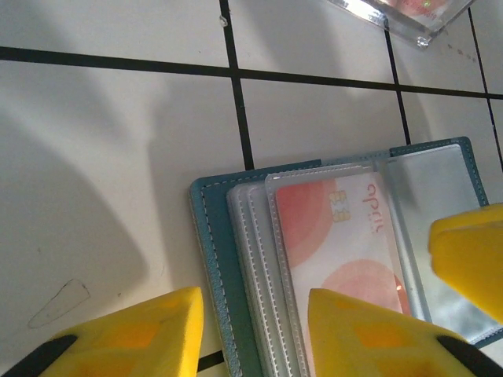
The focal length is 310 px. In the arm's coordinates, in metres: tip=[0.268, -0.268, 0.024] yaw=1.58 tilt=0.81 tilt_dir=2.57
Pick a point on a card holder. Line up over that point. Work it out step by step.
Card holder: pixel (209, 236)
Going straight down, the gripper lands at: (241, 299)
Error right in the image ≈ -0.011 m
Error up in the image ≈ 0.020 m
Image right, in the arm's axes = (cos(yaw), sin(yaw)) = (cos(1.58), sin(1.58)) = (-0.009, 1.000)
Image up, in the arm's axes = (-sin(yaw), cos(yaw)) = (-1.000, -0.009)
Move = error right × image right + error up × image up = -0.011 × (-0.009, 1.000) + 0.020 × (-1.000, -0.009) = (-0.020, -0.011) m
New position = tip + move = (0.268, -0.268) + (-0.020, -0.011) = (0.248, -0.279) m
Length of the move = √((-0.020)² + (-0.011)²) = 0.023 m
Lined up already (within 0.02 m)? 0.023 ≥ 0.02, so no
